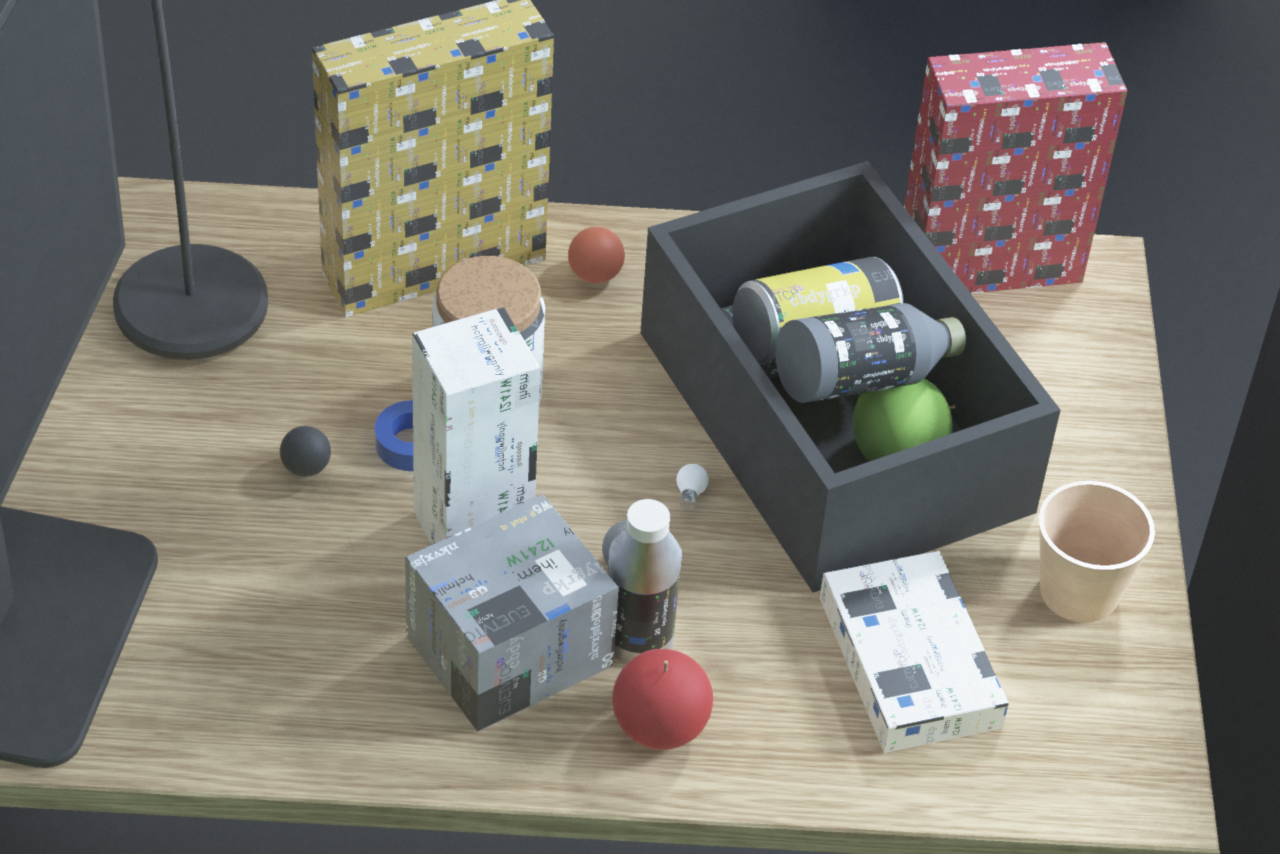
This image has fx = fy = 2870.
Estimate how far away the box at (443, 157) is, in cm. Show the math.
Real size ≈ 18.9 cm
Endpoints: (317, 163), (549, 152)
Size in pixels = √((549 − 317)² + (163 − 152)²) = 232 px
Distance from the camera = focal length × real size / size in pixels = 2870 × 18.9 / 232 = 233.8 cm
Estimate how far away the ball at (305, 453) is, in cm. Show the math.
Real size ≈ 3.9 cm
Endpoints: (305, 426), (305, 476)
Size in pixels = 476 − 426 = 50 px
Distance from the camera = focal length × real size / size in pixels = 2870 × 3.9 / 50 = 223.9 cm
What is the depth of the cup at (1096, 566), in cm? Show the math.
Real size ≈ 10.4 cm
Endpoints: (1096, 482), (1096, 620)
Size in pixels = 620 − 482 = 138 px
Distance from the camera = focal length × real size / size in pixels = 2870 × 10.4 / 138 = 216.3 cm
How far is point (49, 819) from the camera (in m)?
2.930
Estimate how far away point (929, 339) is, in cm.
218.2
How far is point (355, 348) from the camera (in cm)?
233.0
